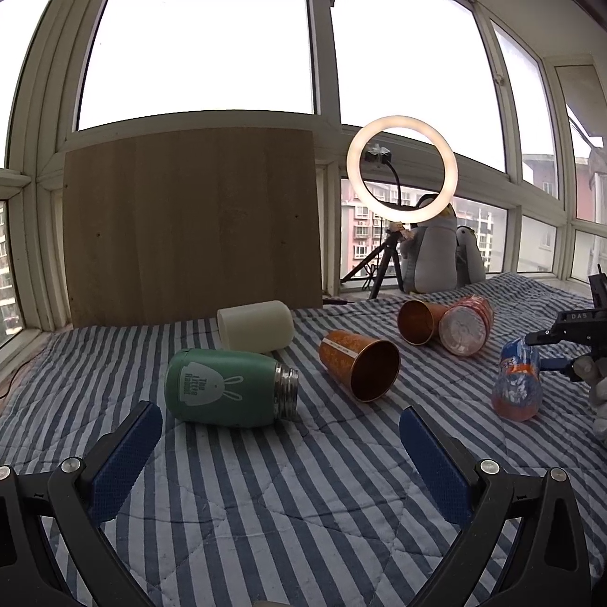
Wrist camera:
Query: Keeping the orange cup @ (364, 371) where it is, which way must the wooden board @ (182, 224) be moved to reach it, right or left?
Result: right
Query: Considering only the image's vertical axis, to reach the wooden board @ (182, 224), which way does the green flask need to move?
Result: up
Query: is the green flask too wide for a gripper opening of 40 mm? True or false?
Result: true
Query: If the orange cup were pushed to the wooden board @ (182, 224), would it move closer to the viewer or farther from the viewer?
Result: farther
